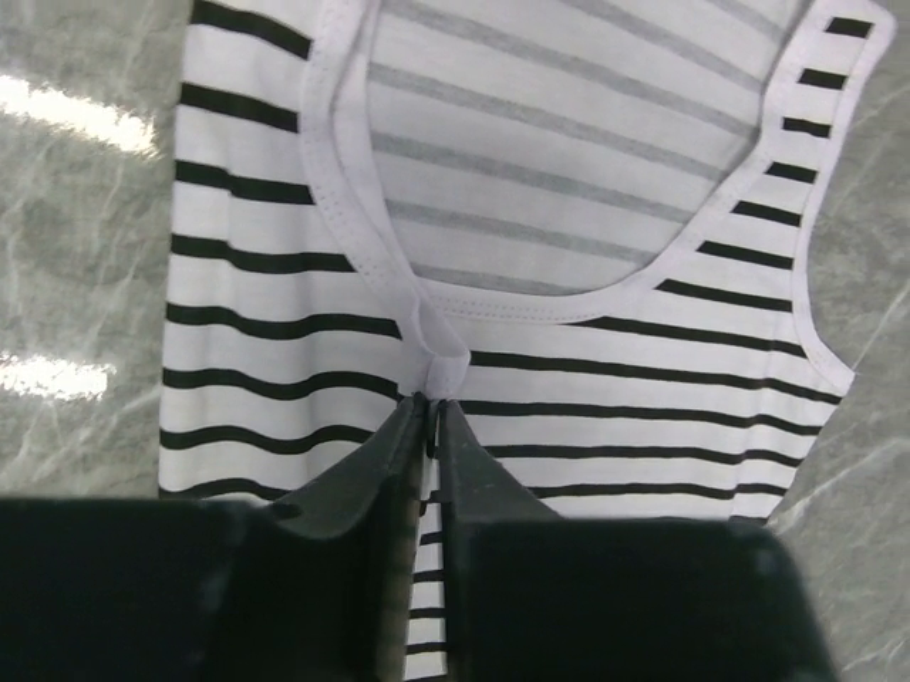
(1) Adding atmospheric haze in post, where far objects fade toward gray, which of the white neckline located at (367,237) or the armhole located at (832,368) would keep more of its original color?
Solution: the white neckline
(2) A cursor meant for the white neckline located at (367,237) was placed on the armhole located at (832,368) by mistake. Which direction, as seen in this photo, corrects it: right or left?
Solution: left
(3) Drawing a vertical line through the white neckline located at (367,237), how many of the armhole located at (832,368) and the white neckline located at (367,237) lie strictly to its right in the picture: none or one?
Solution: one
